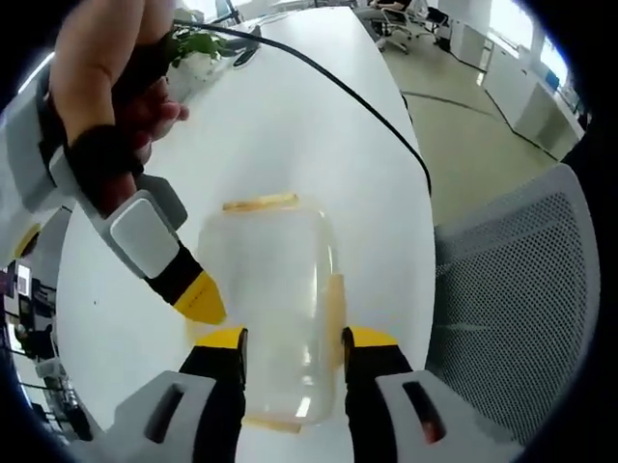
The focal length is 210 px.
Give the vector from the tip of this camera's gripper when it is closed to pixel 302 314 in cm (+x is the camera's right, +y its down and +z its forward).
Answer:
(0.0, 3.0, 7.0)

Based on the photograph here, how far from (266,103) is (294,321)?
355mm

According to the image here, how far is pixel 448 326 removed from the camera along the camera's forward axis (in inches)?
6.67

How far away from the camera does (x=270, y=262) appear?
0.715 ft

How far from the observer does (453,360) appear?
14.5cm

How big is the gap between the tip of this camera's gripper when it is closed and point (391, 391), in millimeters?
82

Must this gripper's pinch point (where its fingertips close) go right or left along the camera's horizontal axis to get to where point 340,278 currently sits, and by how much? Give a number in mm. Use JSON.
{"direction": "right", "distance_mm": 38}

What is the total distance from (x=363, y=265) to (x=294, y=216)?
3.65 inches

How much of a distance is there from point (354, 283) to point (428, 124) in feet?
4.857

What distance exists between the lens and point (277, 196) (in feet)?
0.800

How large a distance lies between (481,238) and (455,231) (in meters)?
0.033

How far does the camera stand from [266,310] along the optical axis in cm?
20.2

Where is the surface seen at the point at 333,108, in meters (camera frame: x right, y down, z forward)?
(0.046, -0.202, 0.283)

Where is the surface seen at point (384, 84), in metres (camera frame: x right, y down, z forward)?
(0.152, -0.285, 0.291)

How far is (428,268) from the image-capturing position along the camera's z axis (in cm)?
18.7

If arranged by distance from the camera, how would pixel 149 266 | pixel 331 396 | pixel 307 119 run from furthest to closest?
1. pixel 307 119
2. pixel 331 396
3. pixel 149 266

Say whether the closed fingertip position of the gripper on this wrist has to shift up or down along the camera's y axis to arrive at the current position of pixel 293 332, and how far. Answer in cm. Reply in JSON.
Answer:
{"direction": "down", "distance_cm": 4.8}

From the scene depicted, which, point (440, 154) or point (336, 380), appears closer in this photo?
point (336, 380)

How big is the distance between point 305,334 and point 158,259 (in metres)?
0.161

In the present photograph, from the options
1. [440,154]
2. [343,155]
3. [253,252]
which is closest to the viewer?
[253,252]

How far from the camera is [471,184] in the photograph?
936 mm

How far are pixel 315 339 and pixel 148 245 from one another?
0.567 ft

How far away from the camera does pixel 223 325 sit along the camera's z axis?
203 millimetres

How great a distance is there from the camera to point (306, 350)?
0.595ft

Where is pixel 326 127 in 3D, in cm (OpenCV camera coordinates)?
(3.2, -15.5, 27.0)

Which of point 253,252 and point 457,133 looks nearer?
point 253,252
